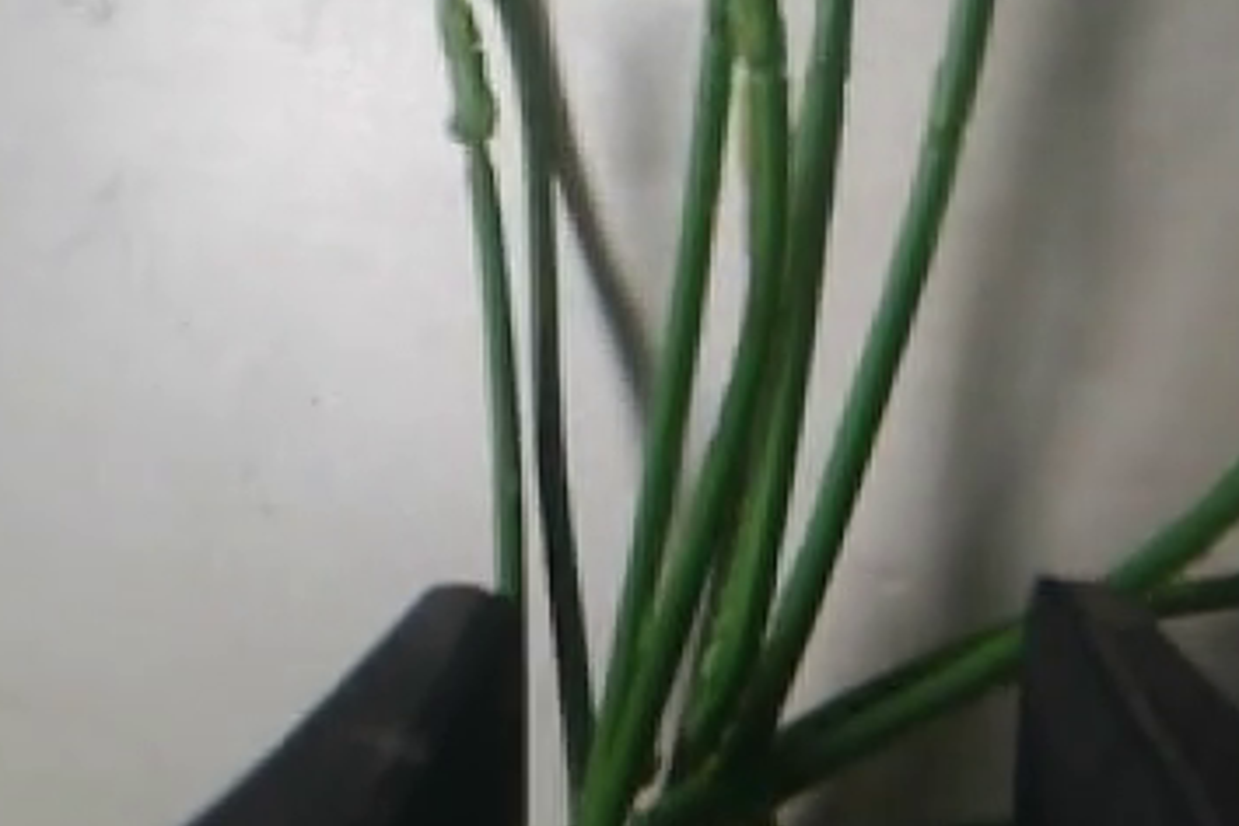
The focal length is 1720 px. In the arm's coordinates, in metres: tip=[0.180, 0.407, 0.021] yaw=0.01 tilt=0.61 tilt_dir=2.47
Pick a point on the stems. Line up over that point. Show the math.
Stems: at (694, 222)
Spot straight below the gripper: (928, 638)
Error right in the picture ≈ -0.023 m
Error up in the picture ≈ 0.035 m
Picture right, in the arm's axes = (cos(yaw), sin(yaw)) = (cos(0.01), sin(0.01)) = (1.000, 0.010)
Picture up, in the arm's axes = (-sin(yaw), cos(yaw)) = (-0.010, 1.000)
Move = error right × picture right + error up × picture up = -0.023 × (1.000, 0.010) + 0.035 × (-0.010, 1.000) = (-0.023, 0.035) m
Target = tip + move = (0.180, 0.407) + (-0.023, 0.035) = (0.157, 0.442) m
Length of the move = √((-0.023)² + 0.035²) = 0.042 m
Already lined up (within 0.02 m)? 0.042 ≥ 0.02, so no
